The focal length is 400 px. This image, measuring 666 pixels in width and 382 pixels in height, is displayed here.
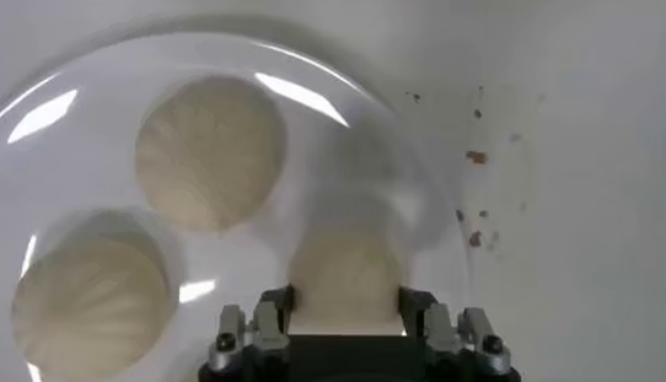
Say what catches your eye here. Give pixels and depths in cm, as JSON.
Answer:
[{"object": "plate", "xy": [1, 159], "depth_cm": 23.0}]

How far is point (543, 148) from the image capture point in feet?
0.94

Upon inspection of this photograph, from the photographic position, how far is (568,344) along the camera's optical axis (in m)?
0.29

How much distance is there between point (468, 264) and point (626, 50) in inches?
7.56

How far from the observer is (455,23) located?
27.8cm

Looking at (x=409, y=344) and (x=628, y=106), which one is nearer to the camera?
(x=409, y=344)

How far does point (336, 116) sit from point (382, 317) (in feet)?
0.41

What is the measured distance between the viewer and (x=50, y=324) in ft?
0.70

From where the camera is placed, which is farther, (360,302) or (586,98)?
(586,98)

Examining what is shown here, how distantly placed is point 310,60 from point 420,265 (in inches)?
5.74

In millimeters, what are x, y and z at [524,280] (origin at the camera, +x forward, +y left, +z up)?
(283, -135, -63)

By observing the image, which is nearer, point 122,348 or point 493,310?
point 122,348

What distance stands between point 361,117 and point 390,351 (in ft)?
0.48

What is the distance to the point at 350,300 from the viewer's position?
0.755 ft

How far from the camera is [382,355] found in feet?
0.50

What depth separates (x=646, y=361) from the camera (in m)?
0.29

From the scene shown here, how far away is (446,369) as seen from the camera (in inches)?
5.77

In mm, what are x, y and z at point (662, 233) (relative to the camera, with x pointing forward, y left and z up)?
(295, -241, -32)
